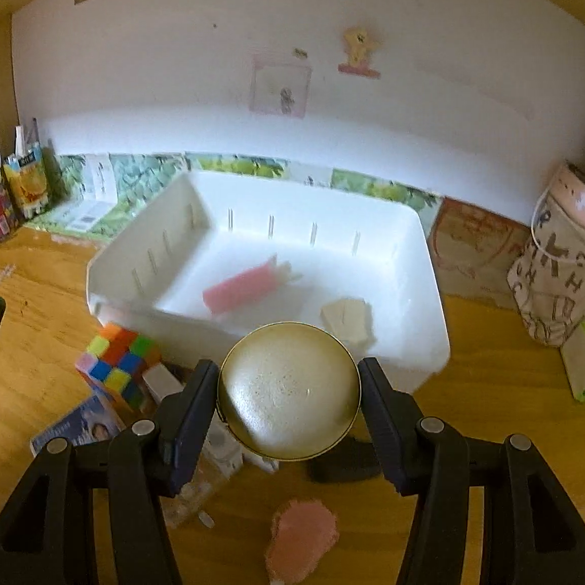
Q: Determine the physical width of the round gold tin at (x=288, y=390). I need it in cm.
A: 5.2 cm
Q: what's the real distance the round gold tin at (x=288, y=390) to the blue card at (x=82, y=426)
I need it in cm.
A: 19.6 cm
